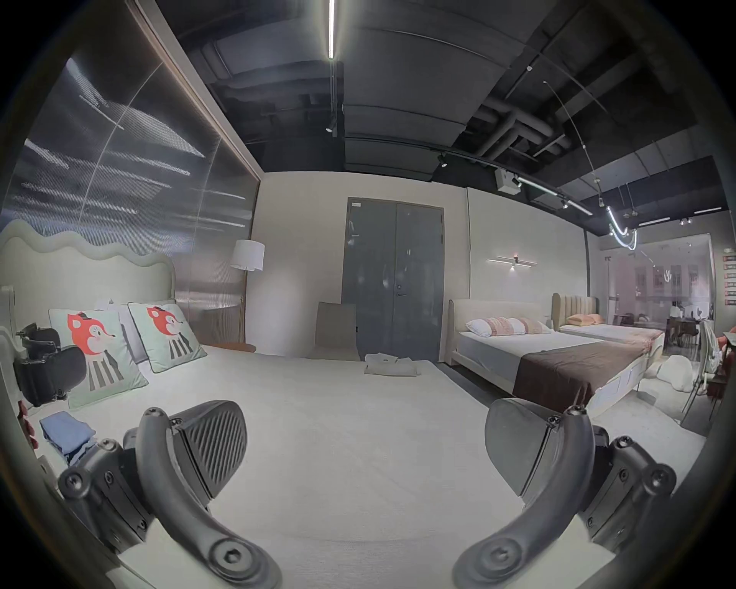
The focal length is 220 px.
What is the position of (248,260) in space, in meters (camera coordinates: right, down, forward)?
(-1.265, -0.369, 2.077)

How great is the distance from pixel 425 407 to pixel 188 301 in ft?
6.857

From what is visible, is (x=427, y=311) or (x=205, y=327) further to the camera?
(x=427, y=311)

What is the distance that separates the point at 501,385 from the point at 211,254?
3208mm

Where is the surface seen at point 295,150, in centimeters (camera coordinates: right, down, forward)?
(-116.3, -233.4, 287.2)

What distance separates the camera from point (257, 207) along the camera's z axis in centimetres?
281.0

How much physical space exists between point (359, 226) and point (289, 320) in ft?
5.307

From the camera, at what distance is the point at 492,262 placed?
3113 mm

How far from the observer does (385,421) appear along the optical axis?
2.147 ft

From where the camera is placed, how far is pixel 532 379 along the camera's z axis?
4.260ft

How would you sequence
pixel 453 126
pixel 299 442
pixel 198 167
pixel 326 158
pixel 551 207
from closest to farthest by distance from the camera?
pixel 299 442 < pixel 198 167 < pixel 453 126 < pixel 326 158 < pixel 551 207

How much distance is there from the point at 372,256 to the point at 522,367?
2261mm

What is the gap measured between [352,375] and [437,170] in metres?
3.406

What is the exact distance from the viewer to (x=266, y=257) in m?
2.805

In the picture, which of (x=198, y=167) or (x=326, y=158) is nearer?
(x=198, y=167)

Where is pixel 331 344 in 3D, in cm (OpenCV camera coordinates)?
(-33.6, 45.0, 198.1)

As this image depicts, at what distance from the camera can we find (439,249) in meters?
3.074

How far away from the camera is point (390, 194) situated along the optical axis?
9.874 feet

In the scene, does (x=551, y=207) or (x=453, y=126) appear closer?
(x=453, y=126)

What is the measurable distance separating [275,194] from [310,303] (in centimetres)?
172.7

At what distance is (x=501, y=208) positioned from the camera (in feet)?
10.379

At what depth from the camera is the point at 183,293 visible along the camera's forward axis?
1.492 metres

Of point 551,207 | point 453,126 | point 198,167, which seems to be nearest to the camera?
point 198,167
